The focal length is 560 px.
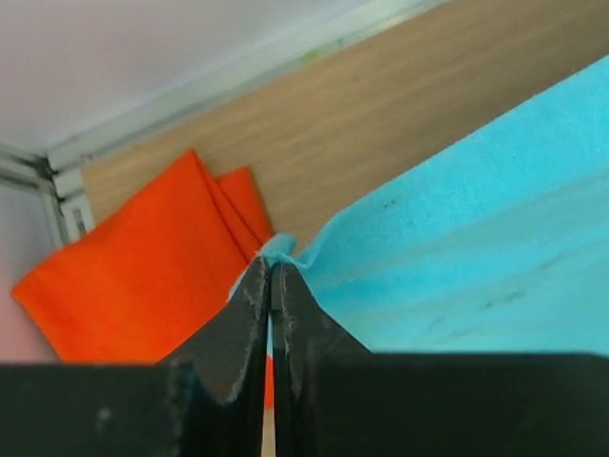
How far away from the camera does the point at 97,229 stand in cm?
49.5

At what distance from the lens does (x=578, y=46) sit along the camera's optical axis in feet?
1.422

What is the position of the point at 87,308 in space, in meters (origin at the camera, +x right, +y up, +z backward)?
(-0.192, -0.071, -0.488)

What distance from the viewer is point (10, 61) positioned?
0.403 m

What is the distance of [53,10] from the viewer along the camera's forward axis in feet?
1.208

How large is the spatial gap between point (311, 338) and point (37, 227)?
0.530 metres

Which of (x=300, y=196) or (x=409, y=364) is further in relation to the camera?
(x=300, y=196)

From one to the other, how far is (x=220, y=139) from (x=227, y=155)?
0.65 inches

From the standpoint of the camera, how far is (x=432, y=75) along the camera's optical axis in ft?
1.502

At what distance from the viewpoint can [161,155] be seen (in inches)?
20.04

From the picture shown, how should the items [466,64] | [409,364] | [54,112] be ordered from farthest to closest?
[54,112] > [466,64] > [409,364]

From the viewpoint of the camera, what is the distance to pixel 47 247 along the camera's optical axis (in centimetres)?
54.8

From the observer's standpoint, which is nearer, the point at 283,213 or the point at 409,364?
the point at 409,364

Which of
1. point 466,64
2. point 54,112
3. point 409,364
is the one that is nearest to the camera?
point 409,364

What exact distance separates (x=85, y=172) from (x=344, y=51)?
270mm

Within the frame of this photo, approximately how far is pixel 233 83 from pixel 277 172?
0.325 ft

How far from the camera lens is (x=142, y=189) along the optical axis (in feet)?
1.600

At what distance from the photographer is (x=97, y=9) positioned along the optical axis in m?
0.382

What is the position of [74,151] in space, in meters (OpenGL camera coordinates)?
(-0.231, 0.078, -0.549)

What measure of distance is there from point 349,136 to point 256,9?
0.427 feet

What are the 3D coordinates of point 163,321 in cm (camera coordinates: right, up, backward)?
(-11.6, -7.7, -46.2)

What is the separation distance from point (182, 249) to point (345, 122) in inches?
6.85
